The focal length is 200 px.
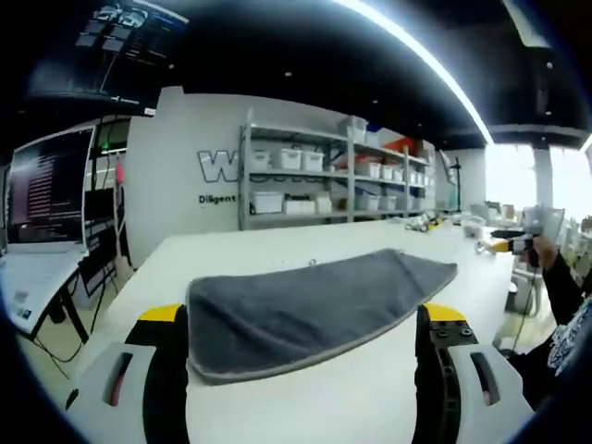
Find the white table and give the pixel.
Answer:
[351,398]

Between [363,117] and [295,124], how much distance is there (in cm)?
155.0

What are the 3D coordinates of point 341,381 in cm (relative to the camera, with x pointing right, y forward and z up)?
(5.1, 17.4, -19.3)

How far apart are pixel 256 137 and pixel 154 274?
2.521 metres

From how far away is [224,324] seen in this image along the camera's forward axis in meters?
0.276

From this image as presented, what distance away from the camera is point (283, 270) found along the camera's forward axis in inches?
21.58

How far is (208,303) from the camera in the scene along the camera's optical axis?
1.093 ft

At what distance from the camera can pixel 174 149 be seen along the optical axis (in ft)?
7.106

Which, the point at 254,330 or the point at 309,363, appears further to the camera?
the point at 254,330

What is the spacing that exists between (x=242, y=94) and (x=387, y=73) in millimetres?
2196

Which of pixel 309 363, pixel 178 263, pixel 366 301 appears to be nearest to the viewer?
pixel 309 363

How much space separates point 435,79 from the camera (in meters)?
1.812

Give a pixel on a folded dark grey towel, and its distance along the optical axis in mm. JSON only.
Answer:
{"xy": [305, 310], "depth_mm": 339}

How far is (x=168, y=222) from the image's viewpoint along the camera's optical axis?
2.244m

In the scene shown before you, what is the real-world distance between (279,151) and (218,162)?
92.5 centimetres

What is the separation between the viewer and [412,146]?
437.1 centimetres

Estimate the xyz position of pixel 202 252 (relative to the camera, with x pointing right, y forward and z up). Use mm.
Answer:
(-384, 701, -122)

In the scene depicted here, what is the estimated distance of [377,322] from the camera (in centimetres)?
28.6

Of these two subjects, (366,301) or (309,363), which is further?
(366,301)
